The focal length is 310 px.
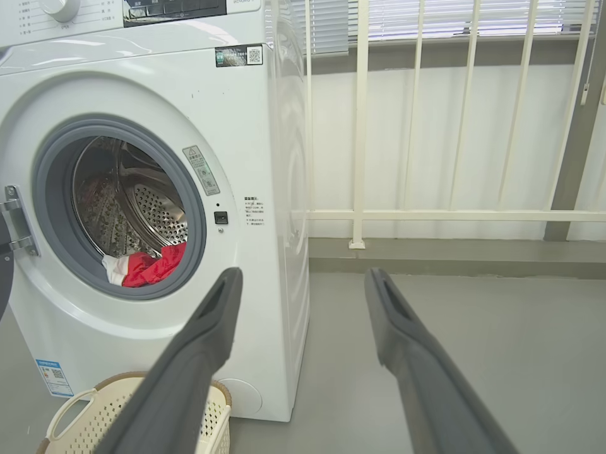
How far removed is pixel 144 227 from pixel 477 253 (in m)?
1.308

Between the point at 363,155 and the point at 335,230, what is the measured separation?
1.277 feet

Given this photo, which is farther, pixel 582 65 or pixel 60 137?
pixel 582 65

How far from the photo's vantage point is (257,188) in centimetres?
47.9

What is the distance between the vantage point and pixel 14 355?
2.910ft

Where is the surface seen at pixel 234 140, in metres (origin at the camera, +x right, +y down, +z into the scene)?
(-0.103, -0.126, 0.463)

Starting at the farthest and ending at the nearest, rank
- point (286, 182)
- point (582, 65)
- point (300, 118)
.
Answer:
point (582, 65)
point (300, 118)
point (286, 182)

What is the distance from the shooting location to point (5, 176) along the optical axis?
0.543 meters

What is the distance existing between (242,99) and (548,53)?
1.369 metres

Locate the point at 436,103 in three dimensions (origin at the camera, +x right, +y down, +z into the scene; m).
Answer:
(0.551, -0.513, 1.345)

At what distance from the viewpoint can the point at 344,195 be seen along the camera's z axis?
57.78 inches

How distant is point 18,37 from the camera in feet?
1.514

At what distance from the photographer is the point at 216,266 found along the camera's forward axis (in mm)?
544

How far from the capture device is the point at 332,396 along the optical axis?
71.7 cm

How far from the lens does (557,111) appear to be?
1292 millimetres

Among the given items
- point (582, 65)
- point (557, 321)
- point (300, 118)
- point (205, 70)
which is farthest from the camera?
point (582, 65)

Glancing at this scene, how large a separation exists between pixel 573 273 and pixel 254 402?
1348 millimetres

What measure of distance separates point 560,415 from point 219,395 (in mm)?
740

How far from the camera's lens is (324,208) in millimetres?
1493

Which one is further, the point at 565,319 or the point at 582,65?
the point at 582,65

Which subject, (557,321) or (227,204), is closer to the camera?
(227,204)

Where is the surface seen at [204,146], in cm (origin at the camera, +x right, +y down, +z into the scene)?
(-15.4, -12.5, 48.7)

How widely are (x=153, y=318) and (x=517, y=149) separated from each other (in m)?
1.494
